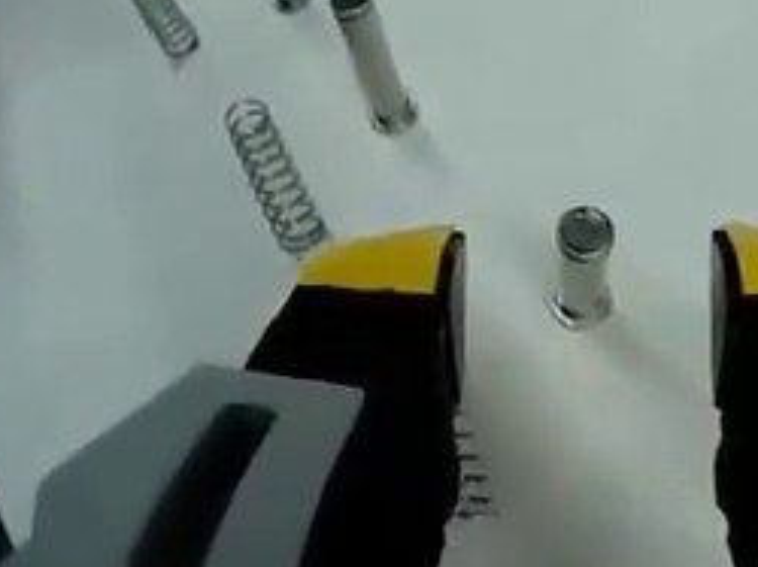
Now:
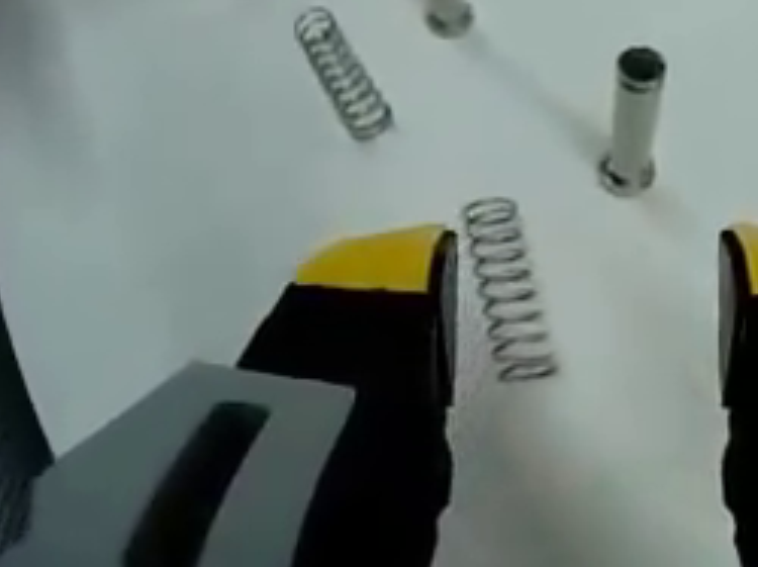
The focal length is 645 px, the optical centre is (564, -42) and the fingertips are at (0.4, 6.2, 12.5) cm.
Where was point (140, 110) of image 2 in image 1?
[73, 194]
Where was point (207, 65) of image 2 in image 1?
[139, 150]
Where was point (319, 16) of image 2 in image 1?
[252, 108]
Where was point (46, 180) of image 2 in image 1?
out of view
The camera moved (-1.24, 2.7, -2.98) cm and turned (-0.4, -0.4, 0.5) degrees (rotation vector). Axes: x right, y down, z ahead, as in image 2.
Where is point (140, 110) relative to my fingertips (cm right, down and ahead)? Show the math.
In image 1: (73, 194)
Lens distortion: too large to triangulate
Depth ≈ 19.9 cm
Right of the camera ≈ -15.9 cm
Down from the camera ≈ 5.7 cm
From the fingertips = (right, down, depth) − fingertips = (-15.9, 5.7, 19.9) − (0.4, 6.2, 12.5) = (-16.3, -0.5, 7.4) cm
Would the fingertips close on that exact spot? no
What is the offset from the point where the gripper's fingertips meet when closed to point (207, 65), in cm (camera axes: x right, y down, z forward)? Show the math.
In image 1: (139, 150)
Lens distortion: too large to triangulate
Depth ≈ 21.5 cm
Right of the camera ≈ -13.5 cm
Down from the camera ≈ 4.1 cm
From the fingertips = (right, down, depth) − fingertips = (-13.5, 4.1, 21.5) − (0.4, 6.2, 12.5) = (-13.9, -2.1, 9.0) cm
Would the fingertips close on that exact spot? no
